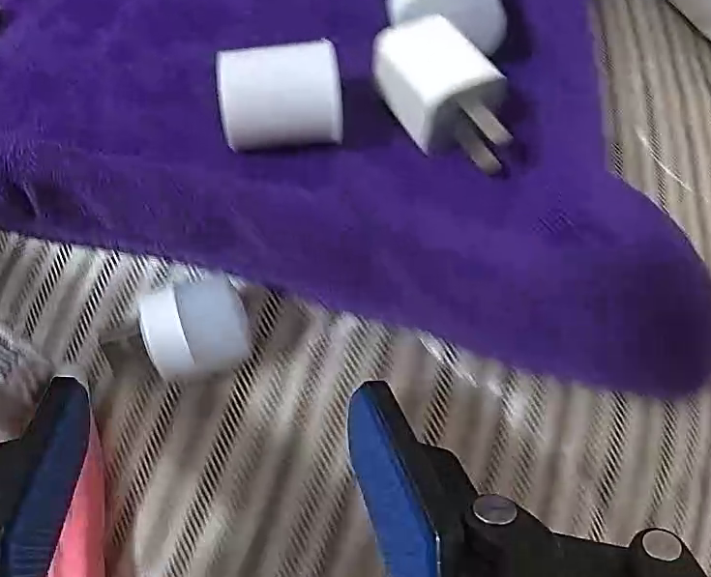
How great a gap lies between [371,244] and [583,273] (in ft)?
0.149

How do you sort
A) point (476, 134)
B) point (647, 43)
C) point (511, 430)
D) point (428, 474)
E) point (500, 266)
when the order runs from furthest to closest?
point (647, 43)
point (476, 134)
point (511, 430)
point (500, 266)
point (428, 474)

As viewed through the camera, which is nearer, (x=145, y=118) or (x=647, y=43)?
(x=145, y=118)

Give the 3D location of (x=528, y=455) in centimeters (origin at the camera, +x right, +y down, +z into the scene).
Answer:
(4.4, 4.1, 13.8)

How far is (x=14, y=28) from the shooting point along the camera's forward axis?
0.195 m

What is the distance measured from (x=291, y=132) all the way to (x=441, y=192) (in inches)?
1.76

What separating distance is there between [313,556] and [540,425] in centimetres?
6.2

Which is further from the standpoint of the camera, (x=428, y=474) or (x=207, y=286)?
(x=207, y=286)

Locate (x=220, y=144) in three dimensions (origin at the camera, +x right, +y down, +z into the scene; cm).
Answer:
(-3.9, -4.3, 16.9)

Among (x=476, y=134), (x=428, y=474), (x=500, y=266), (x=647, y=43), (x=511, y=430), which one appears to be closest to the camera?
(x=428, y=474)

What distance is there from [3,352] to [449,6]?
6.10 inches

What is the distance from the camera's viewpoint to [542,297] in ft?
0.404

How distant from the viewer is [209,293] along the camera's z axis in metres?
0.130

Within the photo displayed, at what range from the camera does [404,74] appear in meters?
0.155

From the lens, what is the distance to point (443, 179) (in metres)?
0.166

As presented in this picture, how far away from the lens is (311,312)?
152 mm

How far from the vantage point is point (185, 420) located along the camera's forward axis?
0.454ft

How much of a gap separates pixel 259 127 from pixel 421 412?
3.30 inches

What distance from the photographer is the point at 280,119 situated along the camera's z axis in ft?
0.497

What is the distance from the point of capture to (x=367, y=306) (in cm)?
14.4

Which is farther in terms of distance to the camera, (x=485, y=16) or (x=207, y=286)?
(x=485, y=16)

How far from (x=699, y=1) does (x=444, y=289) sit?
0.564ft

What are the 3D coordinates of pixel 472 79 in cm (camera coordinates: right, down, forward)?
(3.3, -5.4, 14.9)
